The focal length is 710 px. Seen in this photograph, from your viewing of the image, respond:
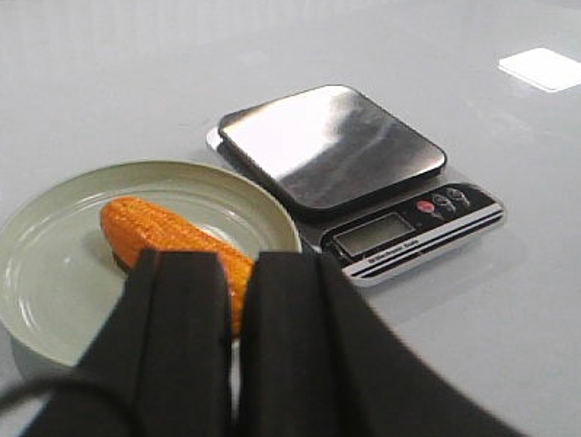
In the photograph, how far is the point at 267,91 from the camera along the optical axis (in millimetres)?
690

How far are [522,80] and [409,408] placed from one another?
70.8 centimetres

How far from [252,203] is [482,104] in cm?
29.4

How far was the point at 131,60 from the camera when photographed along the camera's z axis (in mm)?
732

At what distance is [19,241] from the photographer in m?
0.470

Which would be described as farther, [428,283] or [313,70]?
[313,70]

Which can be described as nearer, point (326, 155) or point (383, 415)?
point (383, 415)

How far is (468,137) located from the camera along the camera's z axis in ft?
2.101

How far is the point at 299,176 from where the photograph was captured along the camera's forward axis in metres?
0.510

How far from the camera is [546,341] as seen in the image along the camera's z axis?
1.514 ft

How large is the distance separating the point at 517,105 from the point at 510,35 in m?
0.165

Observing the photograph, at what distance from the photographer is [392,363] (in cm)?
8.4

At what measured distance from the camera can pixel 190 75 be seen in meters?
0.711

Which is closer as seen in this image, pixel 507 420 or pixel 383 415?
pixel 383 415

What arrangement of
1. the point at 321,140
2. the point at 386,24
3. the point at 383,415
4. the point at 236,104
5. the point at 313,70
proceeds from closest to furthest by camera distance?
the point at 383,415 → the point at 321,140 → the point at 236,104 → the point at 313,70 → the point at 386,24

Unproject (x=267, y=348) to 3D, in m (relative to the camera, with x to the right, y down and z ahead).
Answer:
(-0.003, 0.016, 0.093)

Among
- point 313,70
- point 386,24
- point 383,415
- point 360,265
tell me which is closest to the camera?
point 383,415

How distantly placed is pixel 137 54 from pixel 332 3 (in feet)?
0.884

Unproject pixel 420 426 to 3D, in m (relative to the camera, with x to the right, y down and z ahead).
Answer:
(0.012, 0.020, 0.073)

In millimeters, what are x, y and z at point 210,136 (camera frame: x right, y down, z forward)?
(-64, -65, 565)

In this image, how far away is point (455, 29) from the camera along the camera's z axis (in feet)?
2.703

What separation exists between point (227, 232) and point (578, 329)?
0.231 meters

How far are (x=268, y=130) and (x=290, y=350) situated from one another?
18.52 inches
